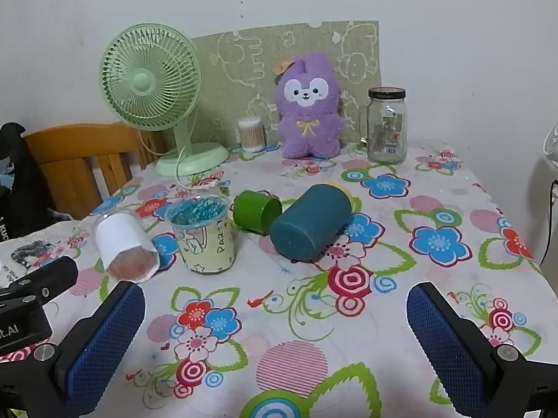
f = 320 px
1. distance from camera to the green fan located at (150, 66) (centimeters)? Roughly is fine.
approx. 52 cm
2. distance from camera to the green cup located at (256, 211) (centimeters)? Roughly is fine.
approx. 40 cm
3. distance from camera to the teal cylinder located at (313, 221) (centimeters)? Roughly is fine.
approx. 35 cm
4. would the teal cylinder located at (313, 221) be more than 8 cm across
nope
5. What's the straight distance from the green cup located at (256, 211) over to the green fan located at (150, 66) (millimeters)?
approx. 350 mm
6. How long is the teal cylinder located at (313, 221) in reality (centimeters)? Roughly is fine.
approx. 11 cm
